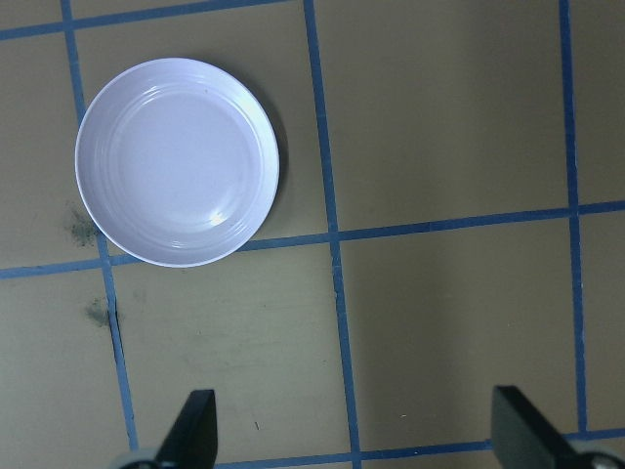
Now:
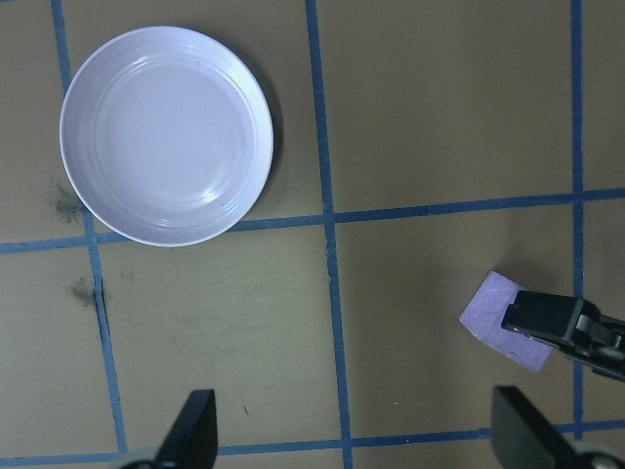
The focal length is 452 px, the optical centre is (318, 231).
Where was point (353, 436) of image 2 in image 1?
[361, 449]
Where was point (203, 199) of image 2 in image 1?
[212, 221]
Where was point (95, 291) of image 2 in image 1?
[109, 312]
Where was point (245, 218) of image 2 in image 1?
[253, 238]
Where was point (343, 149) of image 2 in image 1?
[346, 170]
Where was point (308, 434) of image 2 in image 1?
[317, 448]
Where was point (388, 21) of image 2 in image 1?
[386, 48]
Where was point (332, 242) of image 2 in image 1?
[337, 260]
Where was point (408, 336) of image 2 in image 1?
[414, 350]
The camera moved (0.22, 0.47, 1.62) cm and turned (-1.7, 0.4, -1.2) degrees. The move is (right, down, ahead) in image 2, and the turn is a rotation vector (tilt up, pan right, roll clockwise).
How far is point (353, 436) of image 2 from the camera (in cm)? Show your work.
Match in image 1: (361, 449)
Lens distortion: small
Without the rotation = (361, 449) rotated by (1.7, -0.4, 1.2) degrees = (353, 433)
Shift in y = 433 − 436 = -3 px, too small to triangulate
Depth ≈ 47.7 cm
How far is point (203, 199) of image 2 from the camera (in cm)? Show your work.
Match in image 1: (212, 221)
Lens distortion: small
Without the rotation = (212, 221) rotated by (1.7, -0.4, 1.2) degrees = (209, 205)
Shift in x = 209 − 203 = 6 px, too small to triangulate
Depth ≈ 44.6 cm
